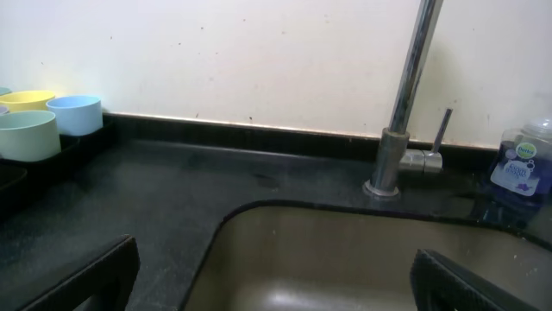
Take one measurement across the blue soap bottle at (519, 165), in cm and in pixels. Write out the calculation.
True size ~ 12.1 cm
Endpoints: (519, 129), (519, 206)
Apparent size = 206 - 129 = 77 px
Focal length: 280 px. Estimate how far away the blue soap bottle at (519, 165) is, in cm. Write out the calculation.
Distance from the camera = focal length * true size / apparent size = 280 * 12.1 / 77 = 44.0 cm
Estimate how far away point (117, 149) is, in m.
0.524
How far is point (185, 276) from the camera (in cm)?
28.3
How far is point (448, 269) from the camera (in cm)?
8.0
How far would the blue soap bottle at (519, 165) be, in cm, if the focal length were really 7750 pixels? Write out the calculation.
Distance from the camera = focal length * true size / apparent size = 7750 * 12.1 / 77 = 1217.9 cm
